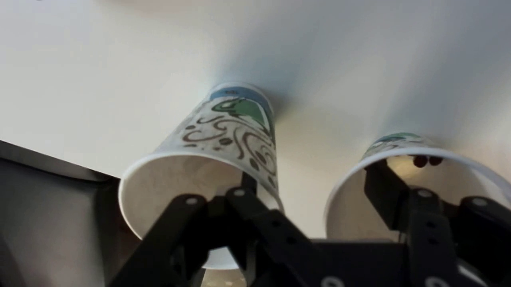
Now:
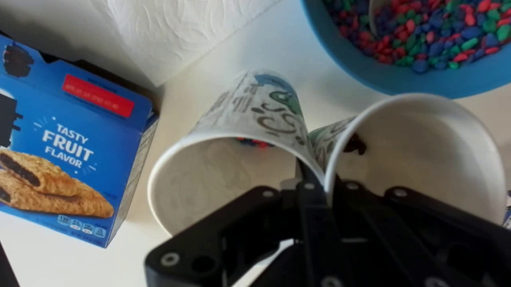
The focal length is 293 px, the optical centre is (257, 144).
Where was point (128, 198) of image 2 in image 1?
out of view
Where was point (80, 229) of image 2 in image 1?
out of view
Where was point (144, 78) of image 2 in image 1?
out of view
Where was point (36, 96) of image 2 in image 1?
out of view
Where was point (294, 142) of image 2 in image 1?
moved
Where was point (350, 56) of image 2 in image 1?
out of view
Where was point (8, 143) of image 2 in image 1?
out of view
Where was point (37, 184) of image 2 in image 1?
out of view
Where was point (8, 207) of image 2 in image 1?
out of view
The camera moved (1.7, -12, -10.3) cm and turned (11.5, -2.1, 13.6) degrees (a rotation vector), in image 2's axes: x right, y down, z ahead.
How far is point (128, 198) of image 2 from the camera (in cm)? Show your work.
Same point in image 1: out of view, so can't triangulate
Estimated depth ~ 28.8 cm
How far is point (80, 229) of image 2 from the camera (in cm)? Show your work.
Same point in image 1: out of view, so can't triangulate
Estimated depth ~ 27.8 cm
